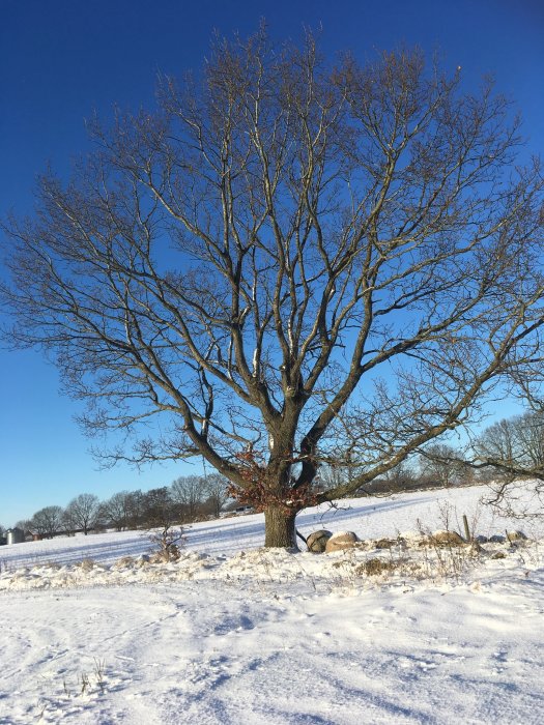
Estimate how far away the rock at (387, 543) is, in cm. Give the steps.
Endpoints: (374, 544), (397, 543)
Real size ≈ 40.7 cm
Size in the image = sqrt((397 - 374)^2 + (544 - 543)^2) = 23 px
Focal length ≈ 580 px
Depth = focal length * real size / size in the image = 580 * 40.7 / 23 = 1026.3 cm
